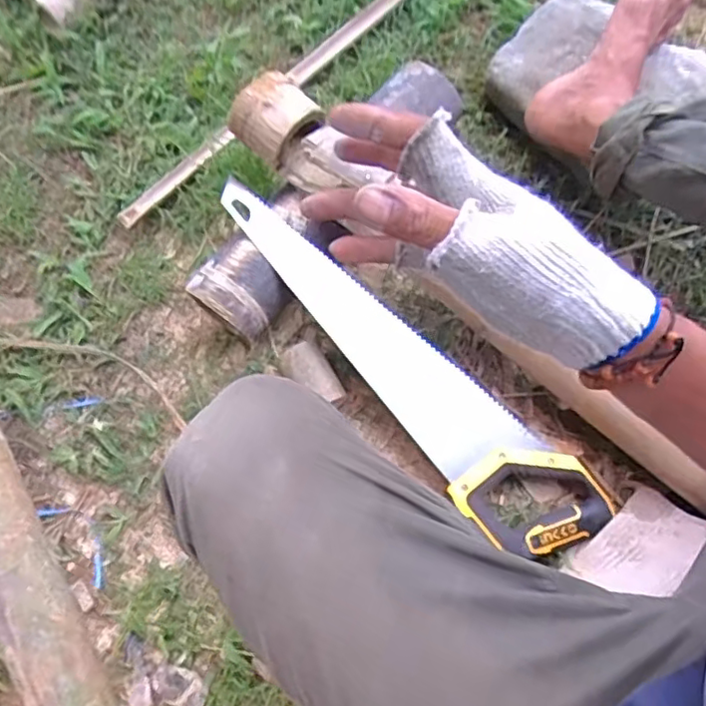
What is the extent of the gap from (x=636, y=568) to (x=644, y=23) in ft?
1.965

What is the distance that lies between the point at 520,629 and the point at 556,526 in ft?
1.031

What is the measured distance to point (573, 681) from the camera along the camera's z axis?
0.374 metres

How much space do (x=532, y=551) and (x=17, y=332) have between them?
2.241ft

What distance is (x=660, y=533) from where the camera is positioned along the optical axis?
0.651 metres

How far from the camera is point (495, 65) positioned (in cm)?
85.1

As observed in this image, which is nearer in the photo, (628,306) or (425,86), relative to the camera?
(628,306)

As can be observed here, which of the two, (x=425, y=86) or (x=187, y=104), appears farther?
(x=187, y=104)

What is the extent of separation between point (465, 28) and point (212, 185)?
46.5 cm

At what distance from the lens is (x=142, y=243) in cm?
87.2

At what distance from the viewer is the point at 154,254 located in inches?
33.95

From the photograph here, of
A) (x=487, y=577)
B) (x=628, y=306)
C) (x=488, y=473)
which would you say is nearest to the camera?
(x=628, y=306)

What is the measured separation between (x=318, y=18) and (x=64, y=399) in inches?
27.46

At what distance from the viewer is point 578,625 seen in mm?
398

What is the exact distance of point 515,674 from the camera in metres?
0.366

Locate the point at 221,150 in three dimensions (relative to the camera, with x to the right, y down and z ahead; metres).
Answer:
(-0.180, -0.278, 0.847)

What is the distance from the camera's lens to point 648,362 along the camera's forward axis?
12.16 inches

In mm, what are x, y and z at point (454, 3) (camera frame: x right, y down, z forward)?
(155, -535, 946)

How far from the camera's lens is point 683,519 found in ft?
2.117

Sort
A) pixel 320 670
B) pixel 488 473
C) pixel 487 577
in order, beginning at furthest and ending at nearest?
pixel 488 473 → pixel 487 577 → pixel 320 670

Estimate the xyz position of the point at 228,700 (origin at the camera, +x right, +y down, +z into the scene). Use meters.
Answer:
(-0.132, 0.371, 0.659)

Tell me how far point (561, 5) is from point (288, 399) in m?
0.742

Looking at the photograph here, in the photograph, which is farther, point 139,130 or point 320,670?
point 139,130
